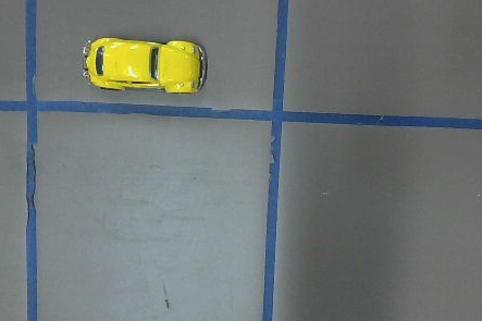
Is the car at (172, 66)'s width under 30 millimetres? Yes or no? no
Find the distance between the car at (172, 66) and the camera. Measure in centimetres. Approximately 45.2 centimetres.
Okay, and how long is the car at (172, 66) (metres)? 0.111 metres end to end.
